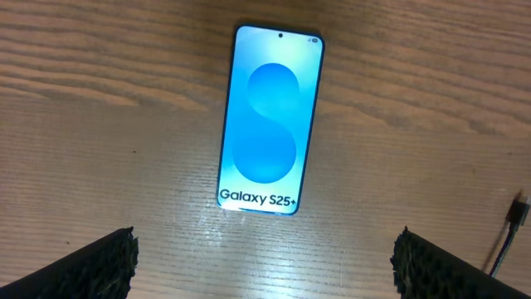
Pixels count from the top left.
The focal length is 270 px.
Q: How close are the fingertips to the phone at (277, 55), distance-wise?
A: 6.6 in
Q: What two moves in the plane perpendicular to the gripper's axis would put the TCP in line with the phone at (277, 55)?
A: right 0.3 in / up 1.8 in
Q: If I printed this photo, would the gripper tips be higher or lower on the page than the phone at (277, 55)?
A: lower
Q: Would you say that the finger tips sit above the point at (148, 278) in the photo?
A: yes
